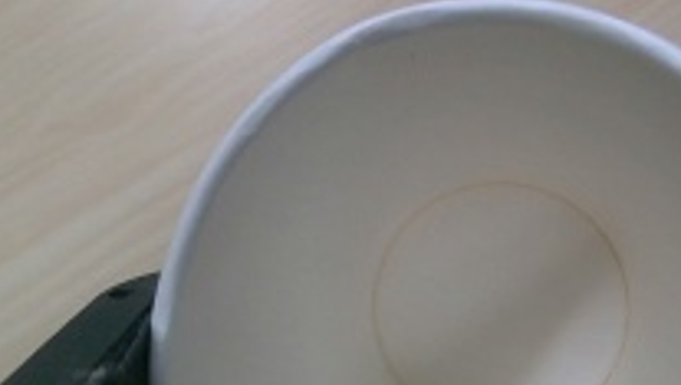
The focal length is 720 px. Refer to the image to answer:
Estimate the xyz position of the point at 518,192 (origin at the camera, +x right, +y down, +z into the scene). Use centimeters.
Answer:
(2.5, 0.0, 10.0)

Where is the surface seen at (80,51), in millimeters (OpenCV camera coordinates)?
(-101, -54, 294)

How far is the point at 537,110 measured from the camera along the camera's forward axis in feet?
0.291

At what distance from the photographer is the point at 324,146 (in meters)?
0.089

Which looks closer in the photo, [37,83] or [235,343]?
[235,343]

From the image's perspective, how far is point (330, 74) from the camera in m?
0.083

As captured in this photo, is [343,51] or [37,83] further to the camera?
[37,83]

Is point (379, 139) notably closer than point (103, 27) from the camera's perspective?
Yes

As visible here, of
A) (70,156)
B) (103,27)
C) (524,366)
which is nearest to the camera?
(524,366)

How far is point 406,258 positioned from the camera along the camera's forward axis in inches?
4.17

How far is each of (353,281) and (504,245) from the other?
0.076ft

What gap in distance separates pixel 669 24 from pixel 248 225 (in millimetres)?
233

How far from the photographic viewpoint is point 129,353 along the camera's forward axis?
7.8 centimetres

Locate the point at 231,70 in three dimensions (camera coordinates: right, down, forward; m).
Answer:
(-0.040, -0.045, 0.280)

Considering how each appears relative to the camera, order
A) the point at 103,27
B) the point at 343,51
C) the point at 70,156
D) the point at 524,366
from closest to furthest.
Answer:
1. the point at 343,51
2. the point at 524,366
3. the point at 70,156
4. the point at 103,27

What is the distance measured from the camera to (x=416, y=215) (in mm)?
102

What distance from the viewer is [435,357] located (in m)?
0.110

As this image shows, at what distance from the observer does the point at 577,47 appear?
0.079m

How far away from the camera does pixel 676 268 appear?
0.089 metres

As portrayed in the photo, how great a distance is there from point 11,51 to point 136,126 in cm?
6.9

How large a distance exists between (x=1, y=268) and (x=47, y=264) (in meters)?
0.016

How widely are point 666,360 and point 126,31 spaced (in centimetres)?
25.7
